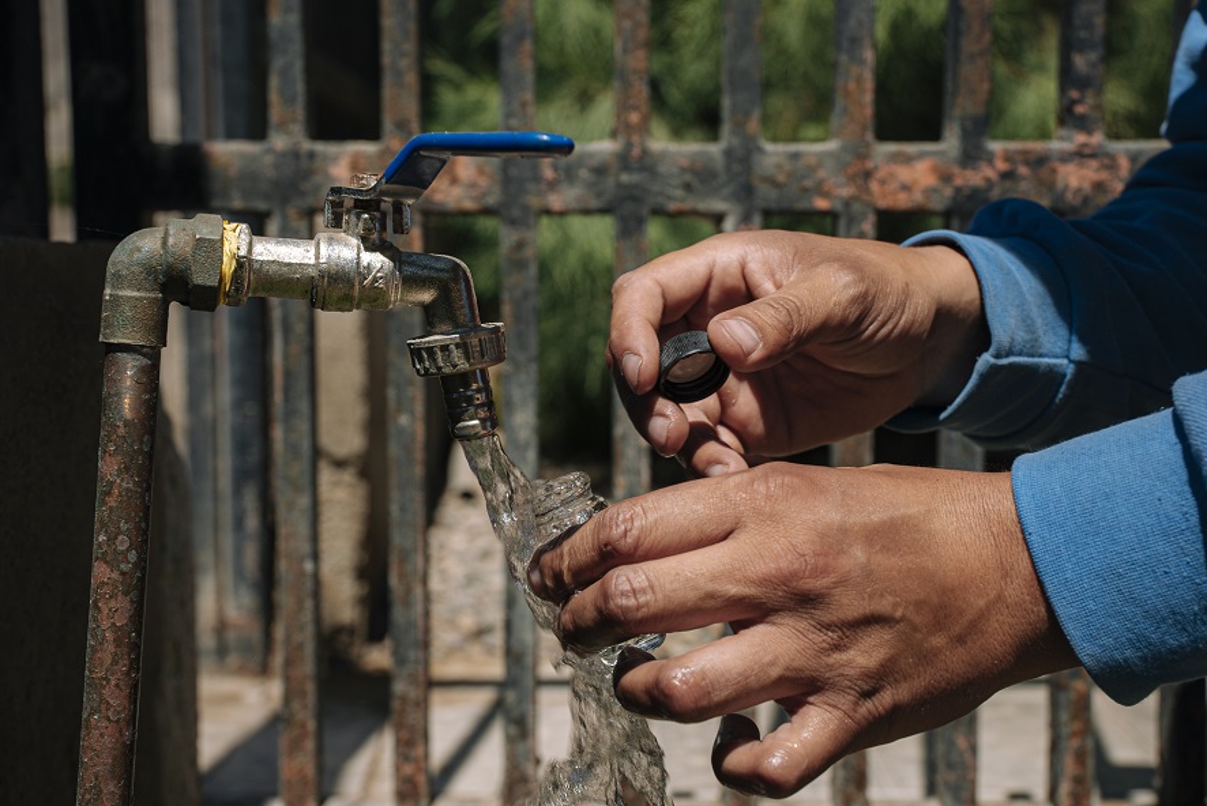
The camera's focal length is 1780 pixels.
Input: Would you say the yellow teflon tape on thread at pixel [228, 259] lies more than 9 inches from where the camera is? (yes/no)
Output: Yes
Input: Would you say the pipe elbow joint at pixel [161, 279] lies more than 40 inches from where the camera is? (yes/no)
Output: No
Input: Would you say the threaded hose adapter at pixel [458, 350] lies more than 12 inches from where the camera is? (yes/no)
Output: Yes
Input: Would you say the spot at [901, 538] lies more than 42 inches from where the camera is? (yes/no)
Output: No
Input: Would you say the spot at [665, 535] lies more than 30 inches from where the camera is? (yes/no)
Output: No
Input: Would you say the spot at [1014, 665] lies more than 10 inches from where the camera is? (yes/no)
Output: Yes
